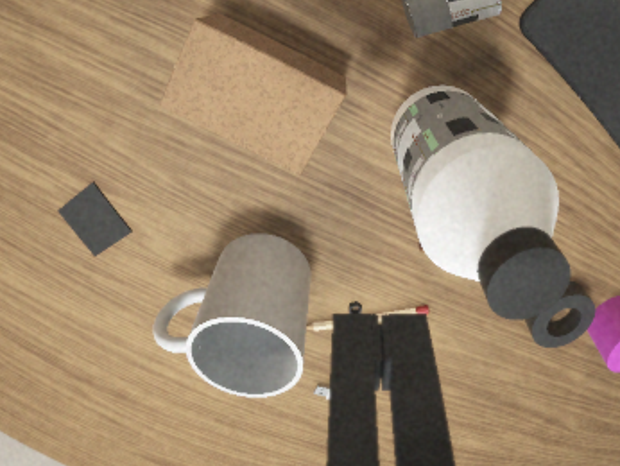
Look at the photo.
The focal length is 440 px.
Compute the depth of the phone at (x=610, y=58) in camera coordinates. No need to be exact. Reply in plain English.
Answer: About 21 cm.
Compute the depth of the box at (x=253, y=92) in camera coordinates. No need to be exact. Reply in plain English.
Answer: About 21 cm.
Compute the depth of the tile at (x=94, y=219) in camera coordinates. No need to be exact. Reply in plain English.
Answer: About 31 cm.
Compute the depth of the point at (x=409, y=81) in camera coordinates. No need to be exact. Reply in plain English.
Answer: About 24 cm.
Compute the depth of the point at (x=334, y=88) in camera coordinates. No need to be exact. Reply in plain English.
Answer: About 21 cm.
